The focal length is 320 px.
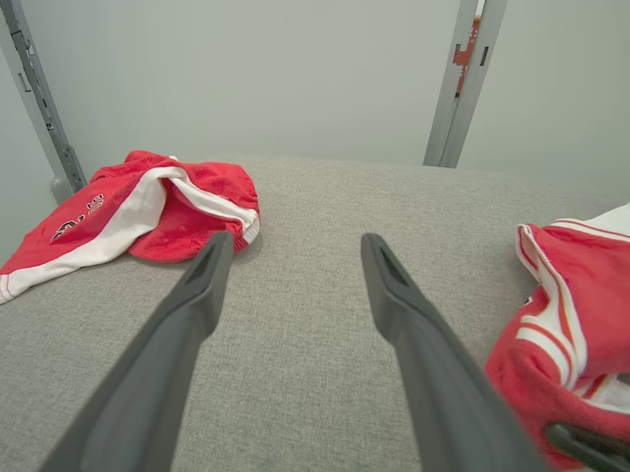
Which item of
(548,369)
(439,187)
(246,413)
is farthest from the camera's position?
(439,187)

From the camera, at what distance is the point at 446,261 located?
0.287 meters

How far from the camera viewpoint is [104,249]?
267mm

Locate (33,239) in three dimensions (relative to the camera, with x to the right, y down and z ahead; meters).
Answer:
(-0.296, 0.004, 0.303)

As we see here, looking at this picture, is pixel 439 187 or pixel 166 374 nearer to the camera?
pixel 166 374

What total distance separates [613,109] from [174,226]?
33.82 inches

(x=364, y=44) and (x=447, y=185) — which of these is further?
(x=364, y=44)

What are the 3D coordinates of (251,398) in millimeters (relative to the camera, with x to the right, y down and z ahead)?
(-38, 98, 190)

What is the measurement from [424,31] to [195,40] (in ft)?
1.545

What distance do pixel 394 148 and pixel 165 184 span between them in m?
0.615

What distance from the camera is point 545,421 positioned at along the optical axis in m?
0.141

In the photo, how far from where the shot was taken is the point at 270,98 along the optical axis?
0.712 metres

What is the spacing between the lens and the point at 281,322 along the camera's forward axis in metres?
0.230

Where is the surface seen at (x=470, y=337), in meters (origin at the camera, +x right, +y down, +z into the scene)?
(0.105, 0.069, 0.228)

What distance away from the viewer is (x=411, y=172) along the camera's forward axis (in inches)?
17.48

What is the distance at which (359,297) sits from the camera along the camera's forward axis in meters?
0.250

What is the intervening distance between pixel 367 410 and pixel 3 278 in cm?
30.5

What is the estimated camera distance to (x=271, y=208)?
34.4 cm

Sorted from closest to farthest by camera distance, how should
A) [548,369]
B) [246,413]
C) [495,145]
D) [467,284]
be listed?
[548,369] < [246,413] < [467,284] < [495,145]

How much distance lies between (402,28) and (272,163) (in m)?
0.408

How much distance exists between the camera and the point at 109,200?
26.1 centimetres

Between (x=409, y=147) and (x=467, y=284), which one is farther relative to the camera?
(x=409, y=147)

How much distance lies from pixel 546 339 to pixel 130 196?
28.7 centimetres
